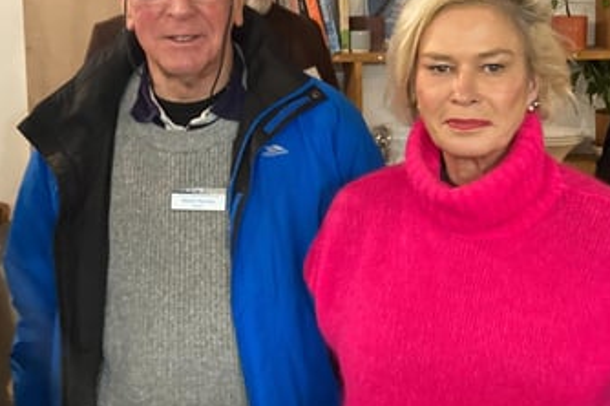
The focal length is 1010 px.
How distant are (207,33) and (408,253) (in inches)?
20.1

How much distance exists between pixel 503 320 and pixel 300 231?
41cm

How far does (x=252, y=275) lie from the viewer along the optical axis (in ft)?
5.40

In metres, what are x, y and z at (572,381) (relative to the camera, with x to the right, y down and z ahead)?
(0.37, 0.25, 1.40)

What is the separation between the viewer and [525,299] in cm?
143

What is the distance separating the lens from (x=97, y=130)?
68.5 inches

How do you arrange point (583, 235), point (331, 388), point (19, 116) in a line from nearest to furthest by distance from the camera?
point (583, 235) < point (331, 388) < point (19, 116)

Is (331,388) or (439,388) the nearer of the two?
(439,388)

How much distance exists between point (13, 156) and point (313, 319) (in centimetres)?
244

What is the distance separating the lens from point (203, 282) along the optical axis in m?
1.67

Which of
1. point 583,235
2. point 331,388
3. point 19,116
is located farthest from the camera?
point 19,116

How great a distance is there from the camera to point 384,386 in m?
1.50

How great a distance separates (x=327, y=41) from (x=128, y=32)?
2.01 meters

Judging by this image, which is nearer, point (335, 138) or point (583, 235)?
point (583, 235)

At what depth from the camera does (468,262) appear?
1468 mm

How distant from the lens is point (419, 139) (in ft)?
5.18

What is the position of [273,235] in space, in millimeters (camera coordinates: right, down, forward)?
(-50, 51, 1653)

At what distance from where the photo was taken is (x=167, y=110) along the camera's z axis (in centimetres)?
176

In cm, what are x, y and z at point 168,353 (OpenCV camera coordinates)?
(-22, 24, 167)

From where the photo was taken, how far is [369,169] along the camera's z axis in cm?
178

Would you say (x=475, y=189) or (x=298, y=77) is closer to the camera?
(x=475, y=189)

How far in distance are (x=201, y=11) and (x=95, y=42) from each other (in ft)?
4.32

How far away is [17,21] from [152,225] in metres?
2.29
